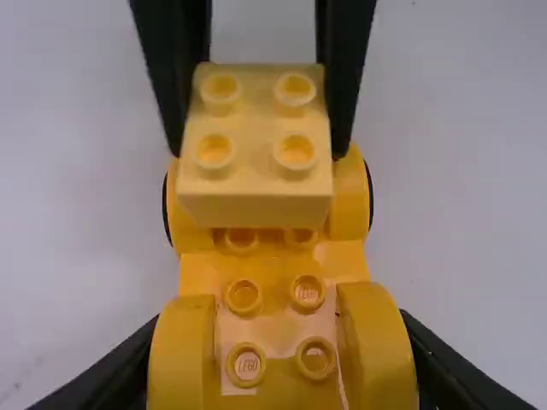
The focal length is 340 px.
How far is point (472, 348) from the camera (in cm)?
10.3
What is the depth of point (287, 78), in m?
0.077
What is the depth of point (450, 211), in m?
0.126
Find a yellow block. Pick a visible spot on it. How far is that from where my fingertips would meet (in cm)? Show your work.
Where the fingertips would meet: pixel (282, 329), depth ≈ 9.5 cm
Yellow block: pixel (255, 164), depth ≈ 7.1 cm
Forward = object depth − fingertip depth = 7.1 − 9.5 = -2.4 cm
Right of the fingertips ≈ -0.6 cm
Down from the fingertips ≈ -4.4 cm
Straight-line distance = √(forward² + right² + down²) = √((-2.4)² + (-0.6)² + (-4.4)²) = 5.0 cm
